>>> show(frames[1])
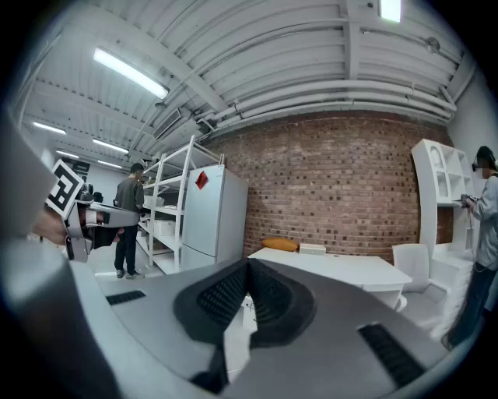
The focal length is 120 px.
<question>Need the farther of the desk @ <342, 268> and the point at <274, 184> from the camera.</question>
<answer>the point at <274, 184></answer>
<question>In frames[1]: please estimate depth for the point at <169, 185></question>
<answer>1.67 meters</answer>
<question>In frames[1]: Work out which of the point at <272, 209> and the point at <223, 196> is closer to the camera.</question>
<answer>the point at <223, 196></answer>
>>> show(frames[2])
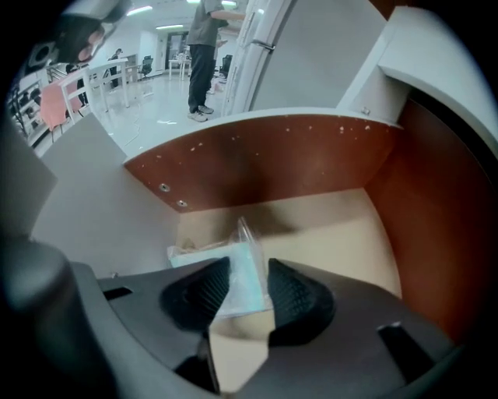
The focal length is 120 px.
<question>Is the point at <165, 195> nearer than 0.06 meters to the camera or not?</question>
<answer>no</answer>
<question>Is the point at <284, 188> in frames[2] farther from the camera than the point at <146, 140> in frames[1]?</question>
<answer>no</answer>
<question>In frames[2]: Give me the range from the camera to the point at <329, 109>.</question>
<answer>0.06 meters</answer>
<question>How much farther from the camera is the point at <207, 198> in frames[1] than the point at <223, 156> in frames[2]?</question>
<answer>1.01 meters</answer>
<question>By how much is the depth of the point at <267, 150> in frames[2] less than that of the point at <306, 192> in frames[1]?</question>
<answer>1.20 meters</answer>
